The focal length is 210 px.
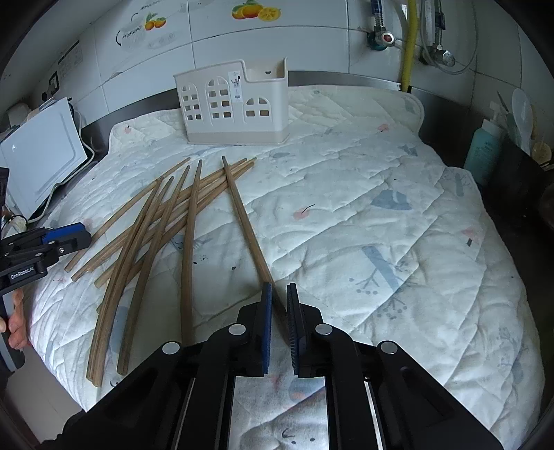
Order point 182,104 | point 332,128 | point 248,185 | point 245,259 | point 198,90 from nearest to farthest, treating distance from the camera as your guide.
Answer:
1. point 245,259
2. point 248,185
3. point 198,90
4. point 182,104
5. point 332,128

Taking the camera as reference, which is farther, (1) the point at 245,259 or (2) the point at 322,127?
(2) the point at 322,127

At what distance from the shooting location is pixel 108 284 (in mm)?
136

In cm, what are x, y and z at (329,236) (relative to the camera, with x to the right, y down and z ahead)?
(4.3, 0.1, 16.7)

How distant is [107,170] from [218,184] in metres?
0.327

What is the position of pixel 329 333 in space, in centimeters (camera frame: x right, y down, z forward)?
(2.0, 3.8, 7.4)

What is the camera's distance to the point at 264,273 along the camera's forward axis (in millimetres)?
145

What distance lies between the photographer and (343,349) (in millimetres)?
65

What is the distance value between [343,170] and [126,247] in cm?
25.2

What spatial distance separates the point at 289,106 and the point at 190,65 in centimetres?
25.5

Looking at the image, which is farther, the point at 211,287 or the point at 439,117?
the point at 439,117

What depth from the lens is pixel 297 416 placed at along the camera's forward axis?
0.080 metres

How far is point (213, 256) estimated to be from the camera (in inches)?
6.32

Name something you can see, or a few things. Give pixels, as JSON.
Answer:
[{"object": "teal bottle", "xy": [485, 148]}, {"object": "yellow pipe", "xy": [409, 41]}, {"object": "white appliance", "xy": [41, 152]}]

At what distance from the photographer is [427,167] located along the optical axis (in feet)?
0.799

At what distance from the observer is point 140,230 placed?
0.586 feet

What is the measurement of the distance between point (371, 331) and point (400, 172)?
0.213 meters

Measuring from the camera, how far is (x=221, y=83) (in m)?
0.251
